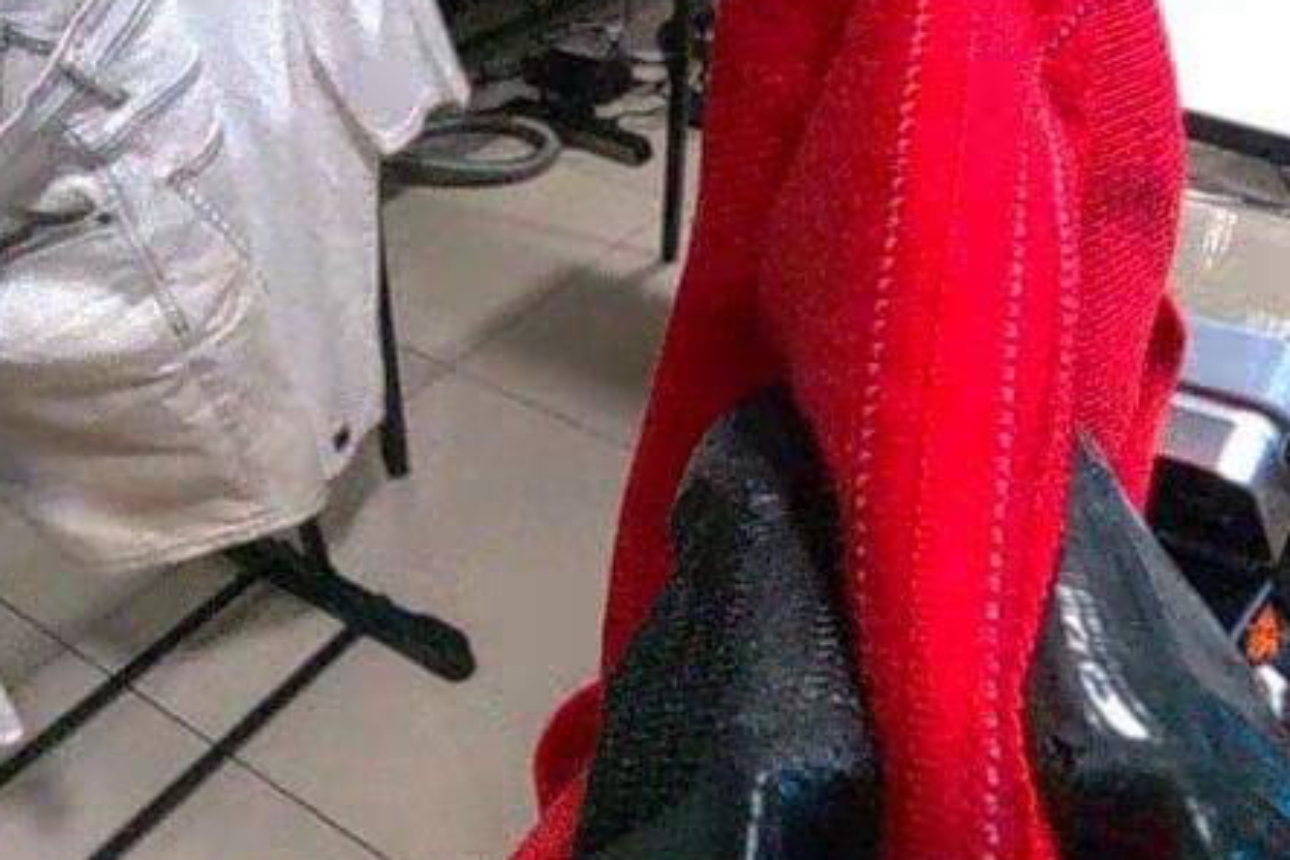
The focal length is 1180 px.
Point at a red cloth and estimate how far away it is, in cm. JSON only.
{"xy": [934, 245], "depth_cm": 6.3}
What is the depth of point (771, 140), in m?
0.085
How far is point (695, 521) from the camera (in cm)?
6.9
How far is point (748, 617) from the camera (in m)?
0.061
